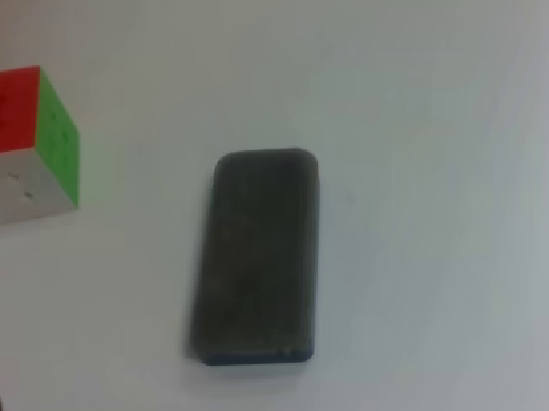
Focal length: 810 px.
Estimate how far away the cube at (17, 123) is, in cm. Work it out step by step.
Real size ≈ 6.6 cm
Edge pixels: (17, 69), (17, 221)
Apparent size = 221 - 69 = 152 px
Distance from the camera = focal length * real size / apparent size = 810 * 6.6 / 152 = 35.2 cm
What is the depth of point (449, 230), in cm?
35.1
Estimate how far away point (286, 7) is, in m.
0.446
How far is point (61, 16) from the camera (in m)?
0.450
